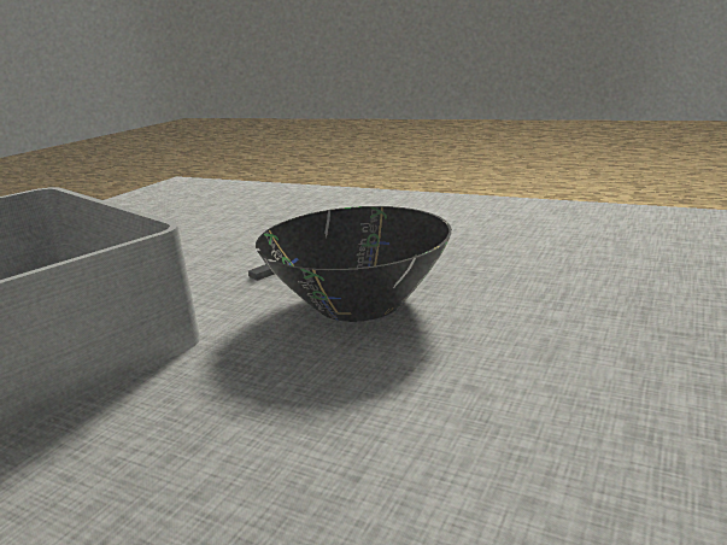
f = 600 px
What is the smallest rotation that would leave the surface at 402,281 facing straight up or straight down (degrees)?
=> 56
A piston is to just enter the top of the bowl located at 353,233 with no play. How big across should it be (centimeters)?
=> 8.9
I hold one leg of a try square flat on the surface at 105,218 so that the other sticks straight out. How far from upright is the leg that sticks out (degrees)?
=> 90
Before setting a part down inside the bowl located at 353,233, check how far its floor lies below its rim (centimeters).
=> 3.2
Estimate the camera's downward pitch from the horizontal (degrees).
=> 22
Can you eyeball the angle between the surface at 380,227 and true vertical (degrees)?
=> 32
